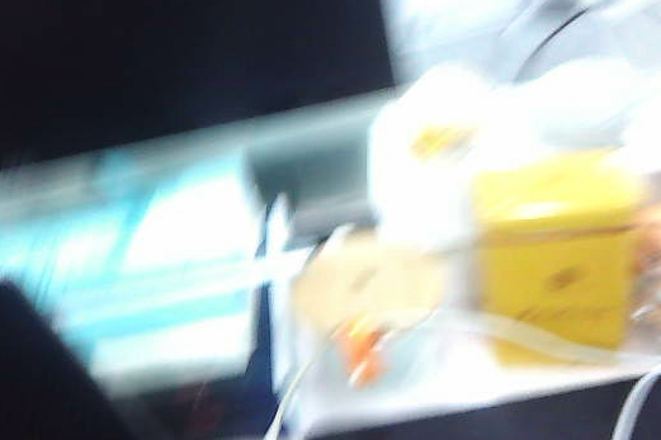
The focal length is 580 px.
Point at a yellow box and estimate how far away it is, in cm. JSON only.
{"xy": [555, 217], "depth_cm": 32.3}
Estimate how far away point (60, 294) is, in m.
0.403
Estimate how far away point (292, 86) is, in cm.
35.6
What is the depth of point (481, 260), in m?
0.356
